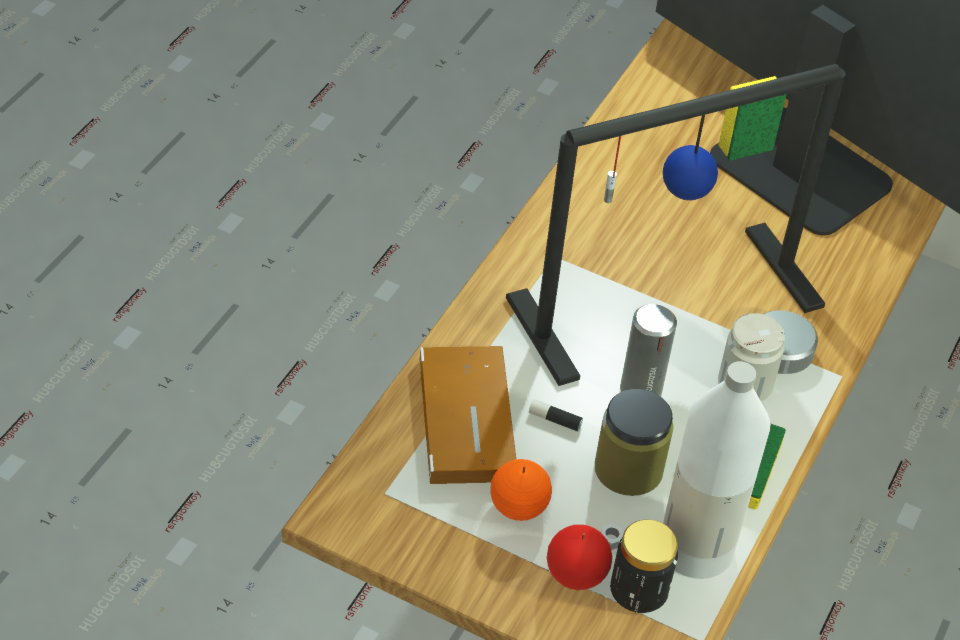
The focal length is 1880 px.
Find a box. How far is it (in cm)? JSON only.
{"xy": [466, 413], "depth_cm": 226.3}
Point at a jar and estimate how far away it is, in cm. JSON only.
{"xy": [634, 442], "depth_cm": 215.2}
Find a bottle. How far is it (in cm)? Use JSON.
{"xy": [716, 473], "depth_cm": 201.1}
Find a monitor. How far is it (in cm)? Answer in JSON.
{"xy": [875, 102], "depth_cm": 245.9}
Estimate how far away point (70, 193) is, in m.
3.754
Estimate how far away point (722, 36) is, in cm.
261.3
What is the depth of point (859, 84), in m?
2.465
